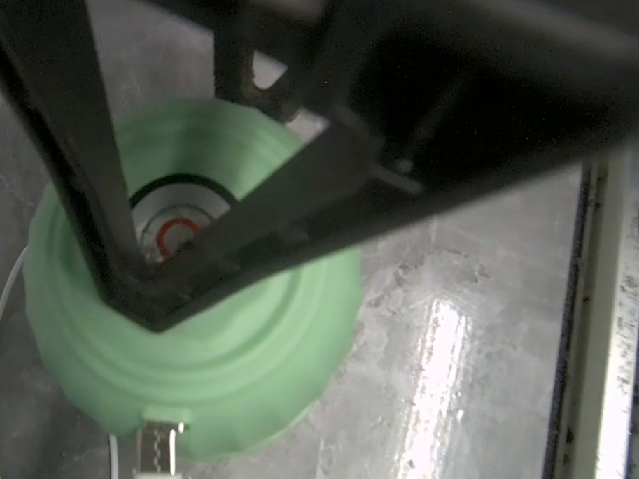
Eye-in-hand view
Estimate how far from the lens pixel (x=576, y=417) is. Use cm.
21.6
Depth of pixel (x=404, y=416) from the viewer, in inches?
8.0
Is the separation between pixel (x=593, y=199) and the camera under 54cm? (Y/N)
Y.
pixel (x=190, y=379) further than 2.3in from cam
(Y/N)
Y.
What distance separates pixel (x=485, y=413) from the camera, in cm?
21.0
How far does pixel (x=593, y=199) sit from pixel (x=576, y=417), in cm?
8.6
